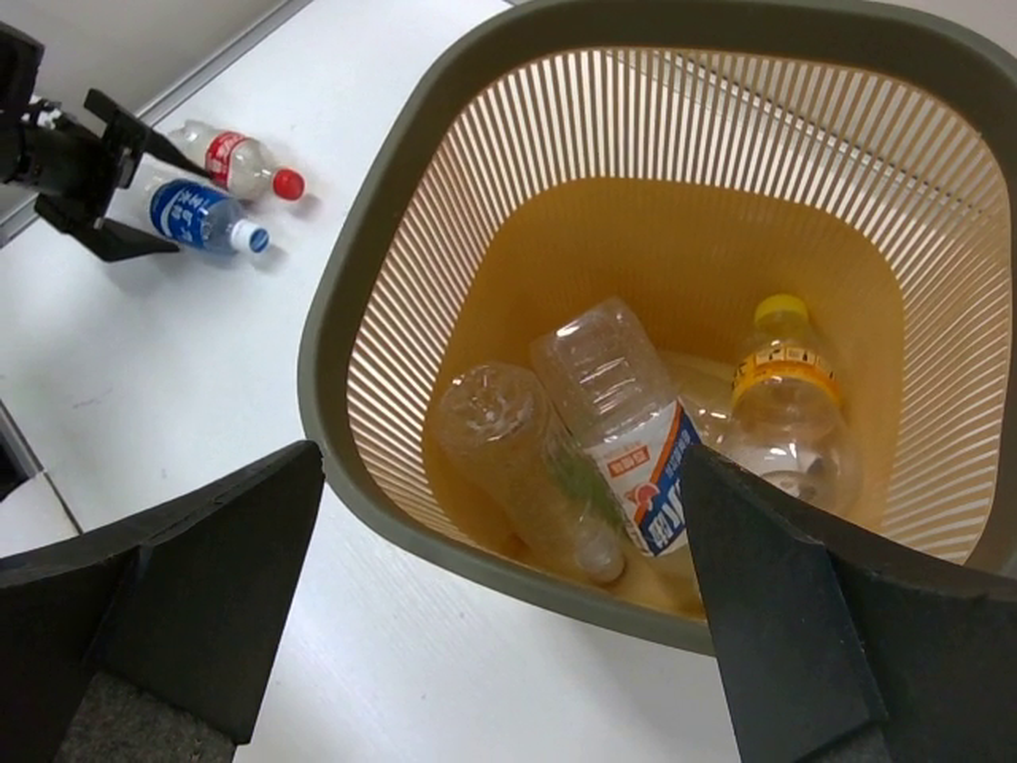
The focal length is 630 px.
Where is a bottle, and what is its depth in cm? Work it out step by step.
Position in the image: (239, 159)
Edge pixels: (218, 184), (254, 140)
Size in pixels = √((254 − 218)² + (184 − 140)²) = 57 px
True size ≈ 5.8 cm
Distance = focal length × true size / size in pixels = 630 × 5.8 / 57 = 64.1 cm
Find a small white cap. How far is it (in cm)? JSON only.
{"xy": [248, 237], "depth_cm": 59.8}
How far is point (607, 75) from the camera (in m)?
0.30
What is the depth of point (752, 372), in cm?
35.4
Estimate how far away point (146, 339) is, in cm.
62.1
